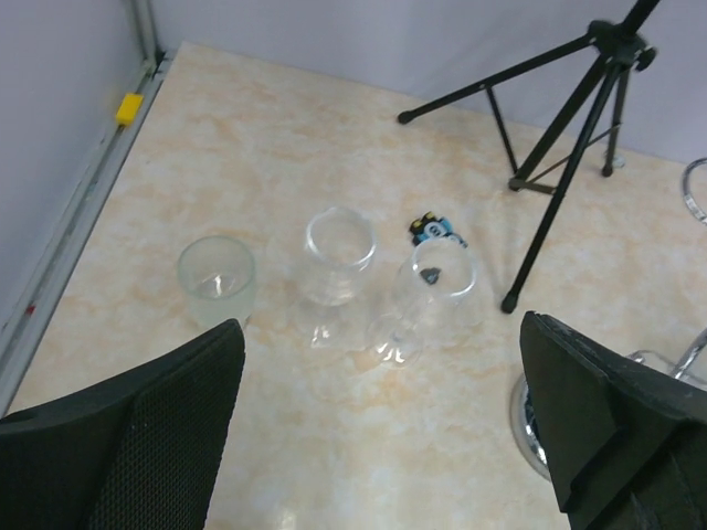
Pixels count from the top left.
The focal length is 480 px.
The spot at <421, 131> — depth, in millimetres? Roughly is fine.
738 millimetres from the camera.

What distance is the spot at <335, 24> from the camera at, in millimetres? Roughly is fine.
Around 693 millimetres.

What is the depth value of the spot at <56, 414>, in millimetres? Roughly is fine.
Maybe 78 millimetres.

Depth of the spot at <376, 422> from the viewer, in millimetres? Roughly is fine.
I'd estimate 505 millimetres.

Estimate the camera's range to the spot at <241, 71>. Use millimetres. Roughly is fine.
Looks like 732 millimetres.

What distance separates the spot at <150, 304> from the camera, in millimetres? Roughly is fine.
Its depth is about 529 millimetres.

